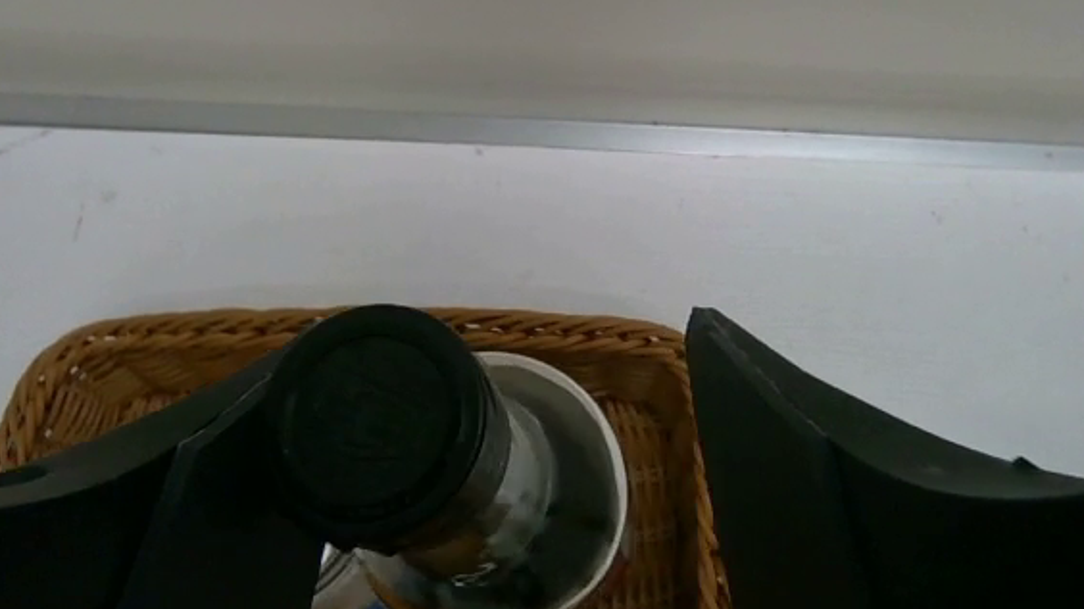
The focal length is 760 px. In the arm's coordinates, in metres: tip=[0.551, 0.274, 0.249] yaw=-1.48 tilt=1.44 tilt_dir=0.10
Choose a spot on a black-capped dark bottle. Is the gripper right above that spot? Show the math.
Black-capped dark bottle: pixel (391, 429)
Where the gripper would land: (537, 400)
Gap right in the picture ≈ -0.011 m
Gap up in the picture ≈ -0.034 m
Picture right, in the arm's axes = (cos(yaw), sin(yaw)) = (cos(-1.48), sin(-1.48)) = (0.091, -0.996)
Picture up, in the arm's axes = (-sin(yaw), cos(yaw)) = (0.996, 0.091)
Move = gap right × picture right + gap up × picture up = -0.011 × (0.091, -0.996) + (-0.034) × (0.996, 0.091) = (-0.035, 0.008) m
Target = tip + move = (0.551, 0.274) + (-0.035, 0.008) = (0.516, 0.282) m
Distance to move = √((-0.035)² + 0.008²) = 0.036 m
Lined up (within 0.02 m)? 0.036 ≥ 0.02, so no
